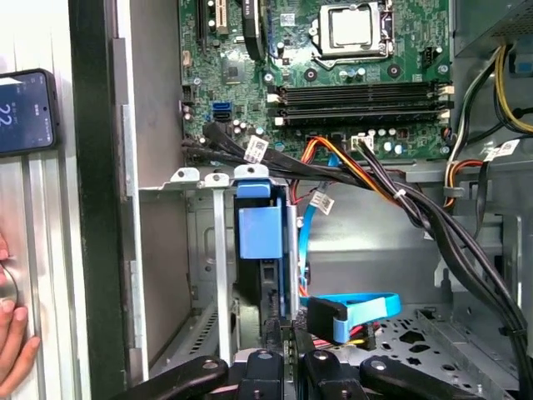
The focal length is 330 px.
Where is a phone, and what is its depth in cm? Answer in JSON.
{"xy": [25, 112], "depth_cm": 32.4}
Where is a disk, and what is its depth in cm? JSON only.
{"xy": [262, 251], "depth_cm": 16.9}
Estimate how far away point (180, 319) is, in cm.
28.1
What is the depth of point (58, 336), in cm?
34.7
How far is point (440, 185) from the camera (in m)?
0.307
